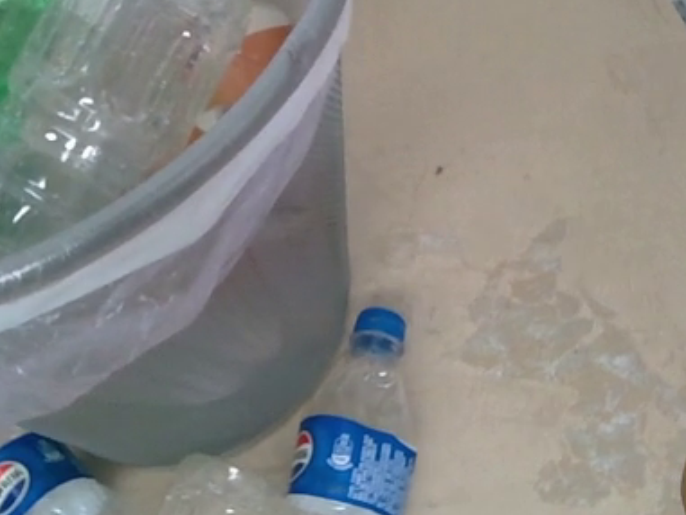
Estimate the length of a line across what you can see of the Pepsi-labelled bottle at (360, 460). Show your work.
Actual size ≈ 6.0 cm
Edge pixels: (297, 448), (412, 471)
Size in the image = sqrt((412 - 297)^2 + (471 - 448)^2) = 117 px
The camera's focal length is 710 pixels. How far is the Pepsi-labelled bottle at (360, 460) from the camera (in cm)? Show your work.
Depth = focal length * actual size / size in the image = 710 * 6.0 / 117 = 36.4 cm
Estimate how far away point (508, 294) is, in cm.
44.2
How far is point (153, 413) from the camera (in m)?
0.305
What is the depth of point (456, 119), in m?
0.518
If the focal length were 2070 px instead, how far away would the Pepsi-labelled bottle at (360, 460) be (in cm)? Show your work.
Depth = focal length * actual size / size in the image = 2070 * 6.0 / 117 = 106.2 cm
